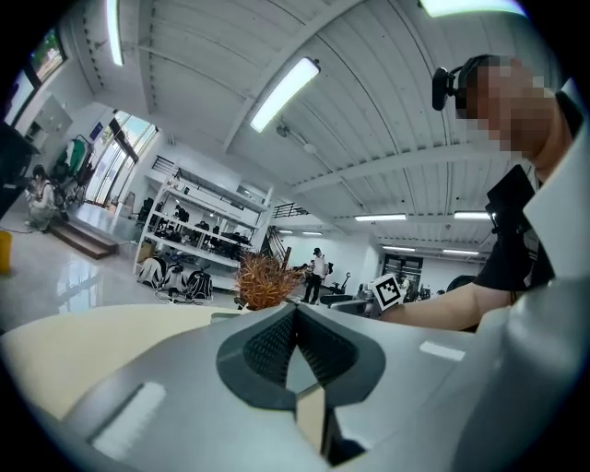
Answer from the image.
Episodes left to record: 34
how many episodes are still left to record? 34 episodes
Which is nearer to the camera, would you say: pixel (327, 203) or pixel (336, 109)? pixel (336, 109)
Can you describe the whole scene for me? A fisheye view over a dark-padded gripper looks out across a bright, white workshop-like room with long ceiling lights. A person with a blurred face and head-worn gear is close by on the right, next to a black-and-white square marker, and a bushy orange-brown object sits near the middle. Shelving, bags and a few other people are in the background.
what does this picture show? A wide-angle gripper view of a large white indoor space, with a person close on the right and shelves and other people further back.
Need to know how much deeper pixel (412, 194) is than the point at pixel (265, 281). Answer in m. 1.87
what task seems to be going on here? Unclear, maybe recording with a gripper
